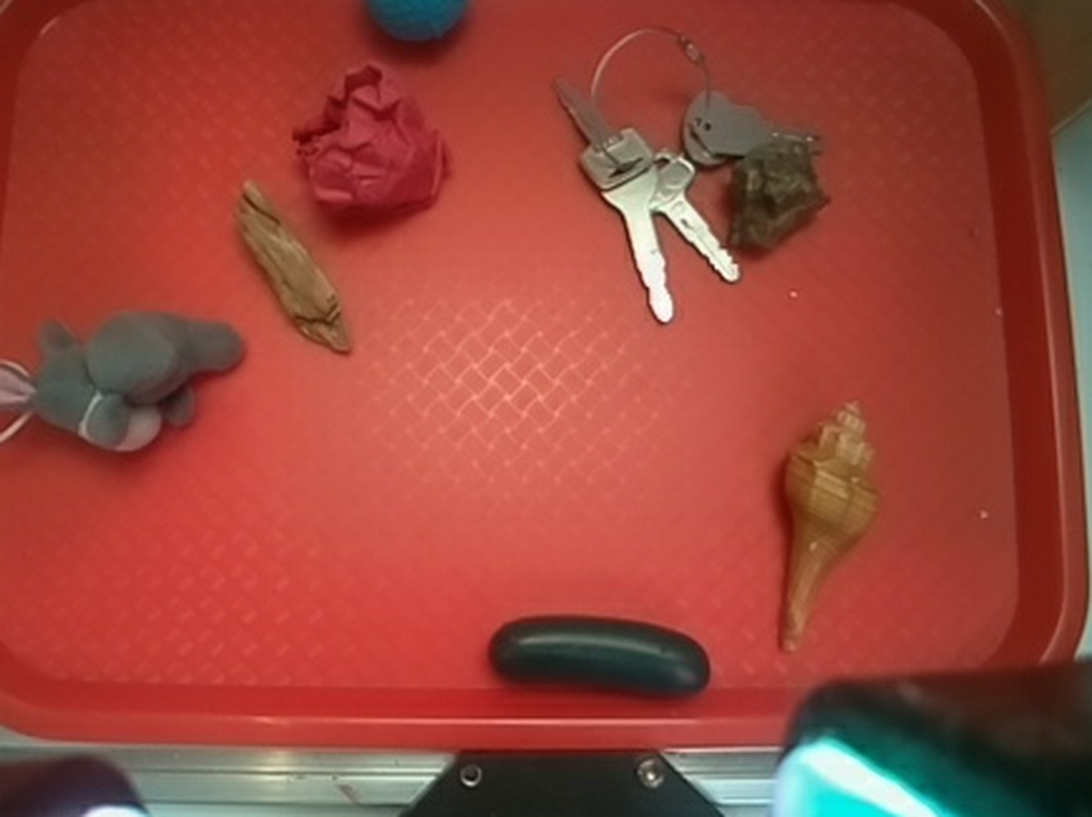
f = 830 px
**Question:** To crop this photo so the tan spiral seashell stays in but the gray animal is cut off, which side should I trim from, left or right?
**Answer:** left

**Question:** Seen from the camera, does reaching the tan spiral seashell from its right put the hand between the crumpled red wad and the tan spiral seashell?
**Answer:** no

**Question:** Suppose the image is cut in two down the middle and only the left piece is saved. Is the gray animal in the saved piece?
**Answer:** yes

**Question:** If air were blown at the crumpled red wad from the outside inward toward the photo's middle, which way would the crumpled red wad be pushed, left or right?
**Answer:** right

